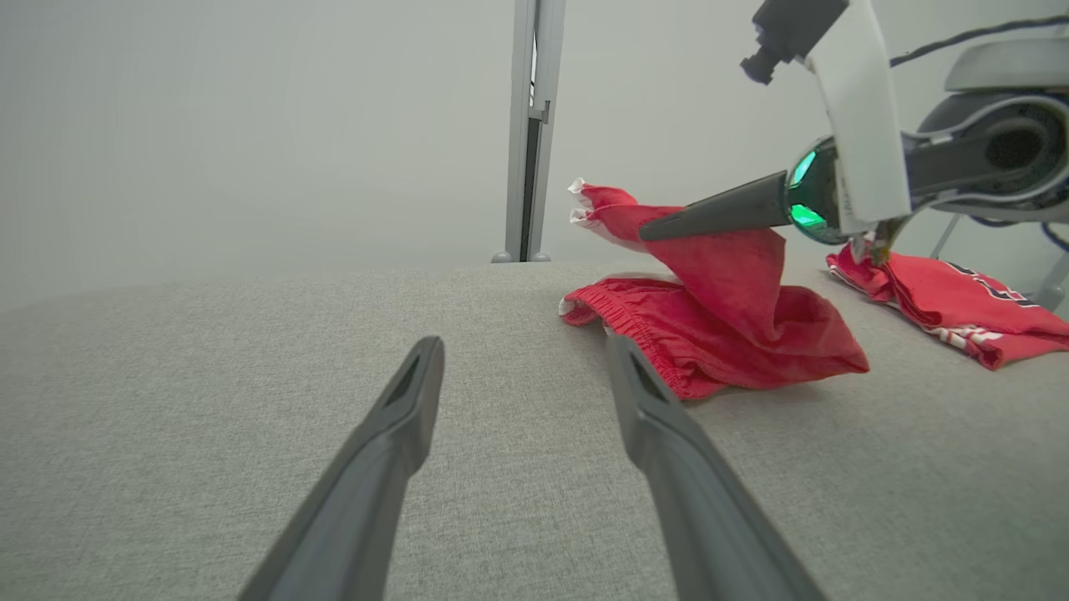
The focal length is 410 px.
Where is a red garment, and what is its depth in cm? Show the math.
Pixel: (718, 334)
Edge pixels: (599, 280), (862, 350)
Size in pixels = sqrt((862 - 599)^2 + (350 - 280)^2) = 272 px
Actual size ≈ 17.4 cm
Distance = focal length * actual size / size in pixels = 410 * 17.4 / 272 = 26.2 cm
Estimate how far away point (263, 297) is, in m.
0.351
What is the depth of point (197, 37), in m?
0.511
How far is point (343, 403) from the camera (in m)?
0.242
